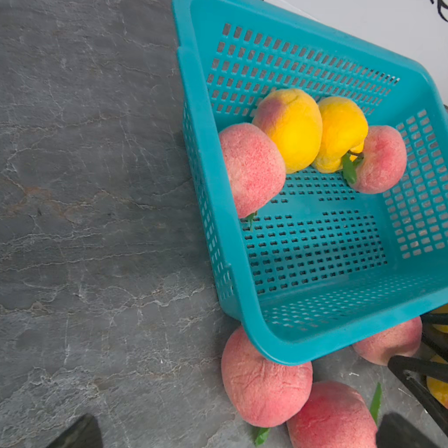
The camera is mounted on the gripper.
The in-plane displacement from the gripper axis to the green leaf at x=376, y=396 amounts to 12.3 cm to the right and 13.1 cm down.
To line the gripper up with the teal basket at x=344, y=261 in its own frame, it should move 13.2 cm to the right and 7.9 cm down.
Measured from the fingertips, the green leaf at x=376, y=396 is 21.6 cm away.
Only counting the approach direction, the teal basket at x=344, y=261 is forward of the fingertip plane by 26.3 cm.
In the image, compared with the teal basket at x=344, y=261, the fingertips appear lower.
